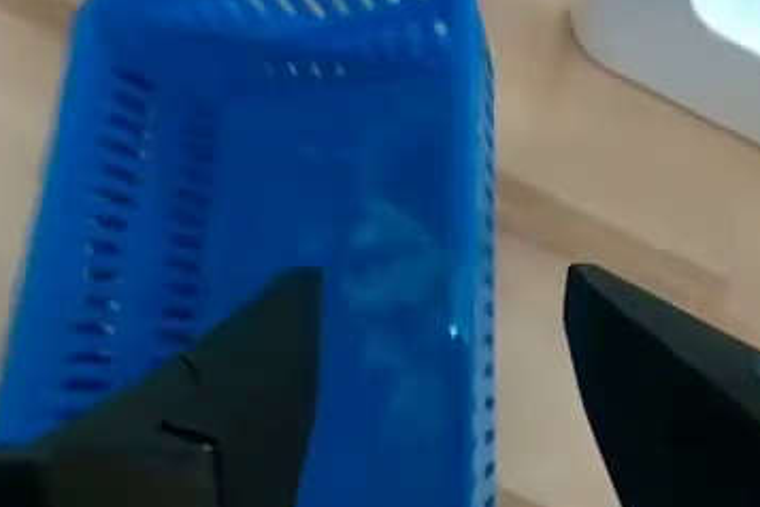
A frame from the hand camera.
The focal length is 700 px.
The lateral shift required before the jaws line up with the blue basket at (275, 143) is 2 in left.
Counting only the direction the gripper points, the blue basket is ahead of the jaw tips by 4 in.
